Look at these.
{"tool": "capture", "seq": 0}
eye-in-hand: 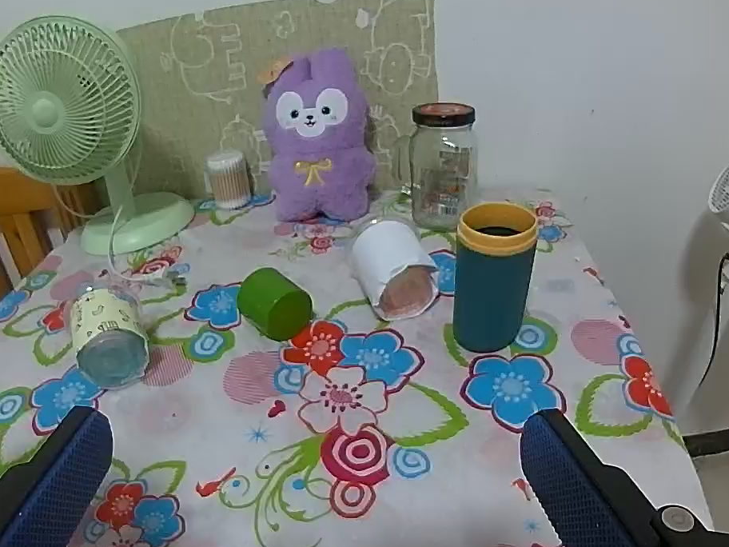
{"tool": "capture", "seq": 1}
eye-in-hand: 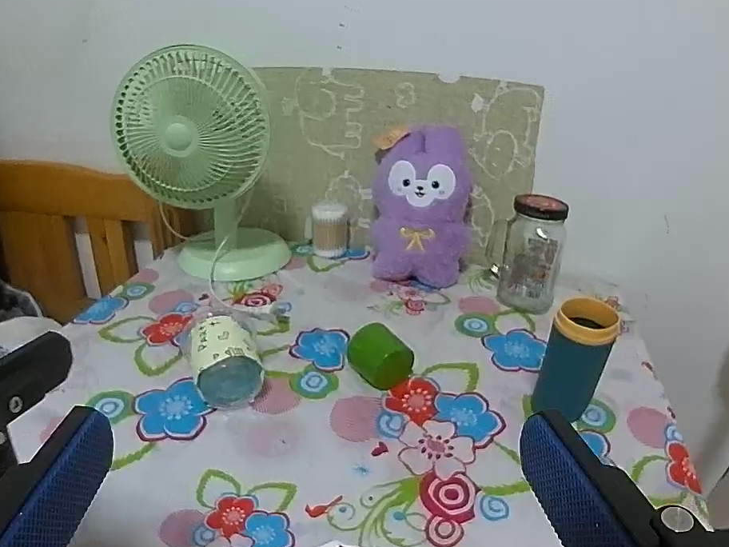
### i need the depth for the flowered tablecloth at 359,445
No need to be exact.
39 cm

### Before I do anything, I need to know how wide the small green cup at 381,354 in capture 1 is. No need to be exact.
7 cm

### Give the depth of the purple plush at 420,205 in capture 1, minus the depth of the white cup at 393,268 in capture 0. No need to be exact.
23 cm

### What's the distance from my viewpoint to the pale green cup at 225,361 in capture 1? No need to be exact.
41 cm

